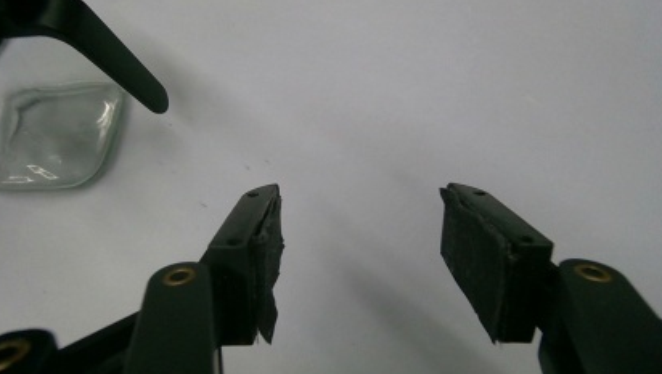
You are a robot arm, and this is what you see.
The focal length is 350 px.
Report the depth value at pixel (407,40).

around 199 mm

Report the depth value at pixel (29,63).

around 207 mm

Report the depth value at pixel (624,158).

around 163 mm

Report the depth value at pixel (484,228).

around 78 mm

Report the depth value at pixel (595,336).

around 52 mm

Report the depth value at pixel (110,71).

around 138 mm

